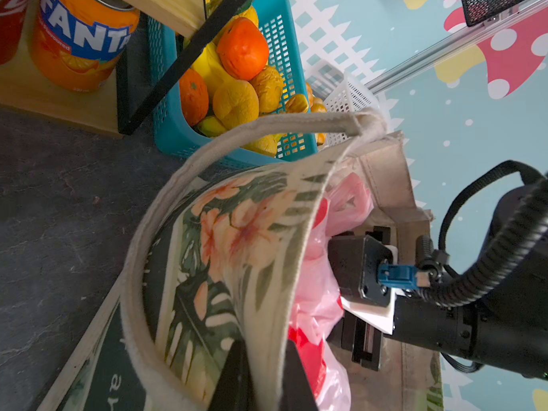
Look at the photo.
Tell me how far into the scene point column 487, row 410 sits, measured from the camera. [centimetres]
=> About 65.4 centimetres from the camera.
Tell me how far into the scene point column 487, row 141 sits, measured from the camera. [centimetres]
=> About 68.1 centimetres from the camera.
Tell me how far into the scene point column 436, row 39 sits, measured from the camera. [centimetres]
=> About 71.9 centimetres from the camera.
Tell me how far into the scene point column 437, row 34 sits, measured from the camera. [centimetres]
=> About 70.2 centimetres from the camera.
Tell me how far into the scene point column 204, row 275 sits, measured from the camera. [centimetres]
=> About 10.8 centimetres from the camera.
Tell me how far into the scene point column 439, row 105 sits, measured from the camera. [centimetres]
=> About 75.2 centimetres from the camera.
